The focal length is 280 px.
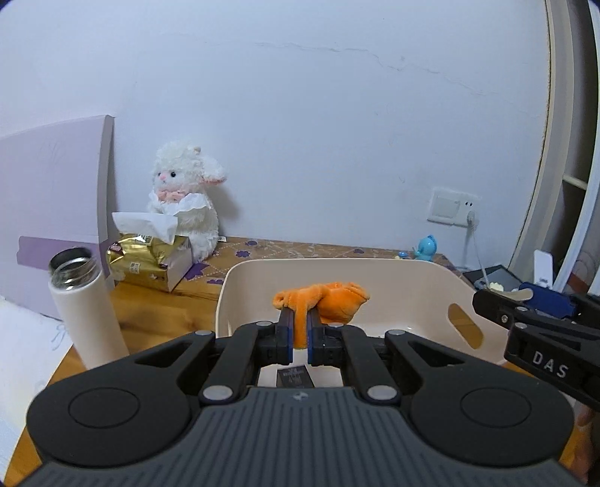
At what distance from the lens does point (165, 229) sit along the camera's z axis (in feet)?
1.44

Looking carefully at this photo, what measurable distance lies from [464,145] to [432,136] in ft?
0.33

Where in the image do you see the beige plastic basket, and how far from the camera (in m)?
[404, 276], 0.380 m

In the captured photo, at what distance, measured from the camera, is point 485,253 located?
73.6 cm

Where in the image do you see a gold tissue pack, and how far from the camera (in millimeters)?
(150,258), 431 millimeters

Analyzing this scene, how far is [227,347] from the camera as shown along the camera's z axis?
8.4 centimetres

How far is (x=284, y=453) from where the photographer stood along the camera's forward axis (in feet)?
0.14

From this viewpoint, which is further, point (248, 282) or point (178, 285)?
point (178, 285)

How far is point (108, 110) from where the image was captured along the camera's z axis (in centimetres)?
50.0

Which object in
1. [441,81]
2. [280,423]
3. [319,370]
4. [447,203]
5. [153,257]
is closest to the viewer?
[280,423]

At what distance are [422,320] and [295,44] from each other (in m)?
0.58

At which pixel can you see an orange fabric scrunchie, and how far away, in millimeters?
[327,297], 155 millimeters

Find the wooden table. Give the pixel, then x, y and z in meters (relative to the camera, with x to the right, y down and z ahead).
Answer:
(161,311), at (-0.218, 0.107, 0.391)

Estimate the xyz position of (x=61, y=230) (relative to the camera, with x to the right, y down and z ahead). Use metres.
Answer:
(-0.606, -0.032, 0.514)

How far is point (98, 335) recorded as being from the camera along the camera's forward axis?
0.23m

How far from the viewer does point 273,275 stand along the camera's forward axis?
0.34 metres

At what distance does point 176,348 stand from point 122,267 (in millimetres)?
432

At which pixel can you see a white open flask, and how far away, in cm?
(84,311), 20.8 cm

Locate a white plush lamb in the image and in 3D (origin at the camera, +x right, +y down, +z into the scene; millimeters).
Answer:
(185, 199), at (-216, -83, 489)

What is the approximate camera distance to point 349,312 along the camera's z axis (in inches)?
6.13

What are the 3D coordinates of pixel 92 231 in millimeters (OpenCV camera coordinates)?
(-490, -29, 523)

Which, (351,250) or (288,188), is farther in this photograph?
(351,250)

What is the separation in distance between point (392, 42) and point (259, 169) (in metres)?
0.43
